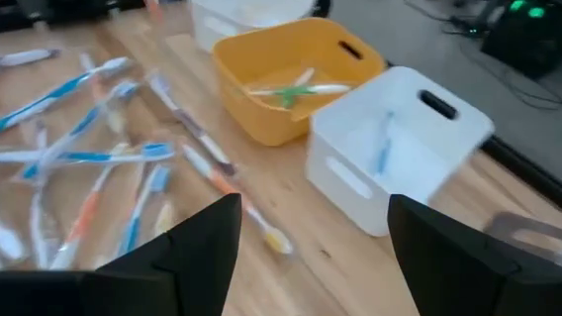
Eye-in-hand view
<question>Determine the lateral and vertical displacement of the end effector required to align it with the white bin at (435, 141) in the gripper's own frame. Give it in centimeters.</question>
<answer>Shift 19.0 cm right and 8.1 cm down.</answer>
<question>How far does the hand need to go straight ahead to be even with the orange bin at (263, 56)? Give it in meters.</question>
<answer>0.377 m from the fingertips.</answer>
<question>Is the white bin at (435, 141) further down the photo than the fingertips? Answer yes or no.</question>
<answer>No.</answer>
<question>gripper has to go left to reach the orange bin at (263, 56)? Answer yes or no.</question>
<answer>yes</answer>
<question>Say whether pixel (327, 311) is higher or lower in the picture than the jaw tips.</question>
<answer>In the picture, pixel (327, 311) appears lower than the jaw tips.</answer>
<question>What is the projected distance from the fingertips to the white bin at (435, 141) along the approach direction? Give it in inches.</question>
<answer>12.2 in in the pointing direction.</answer>
